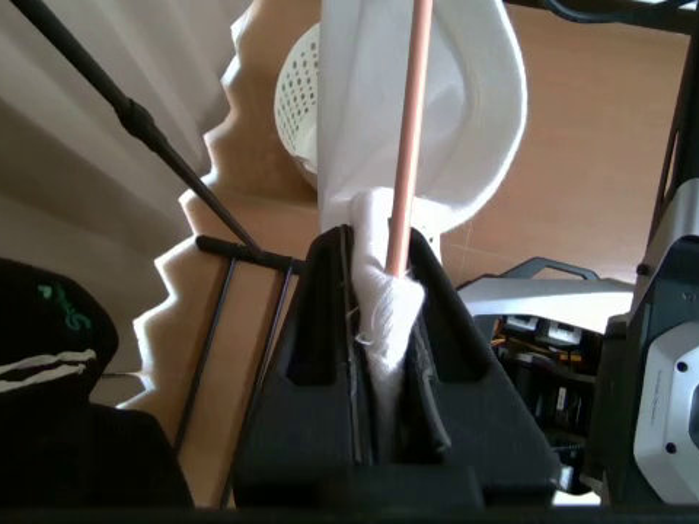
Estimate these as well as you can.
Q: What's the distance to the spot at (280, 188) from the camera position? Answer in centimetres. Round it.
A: about 133 cm
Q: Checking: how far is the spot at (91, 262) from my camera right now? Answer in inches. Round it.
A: about 39 in
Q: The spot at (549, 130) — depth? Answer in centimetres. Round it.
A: about 139 cm
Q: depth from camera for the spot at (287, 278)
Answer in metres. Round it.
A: about 1.31 m
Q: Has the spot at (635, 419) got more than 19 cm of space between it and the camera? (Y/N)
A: Y
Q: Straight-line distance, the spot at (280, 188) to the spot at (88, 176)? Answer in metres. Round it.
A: about 0.54 m
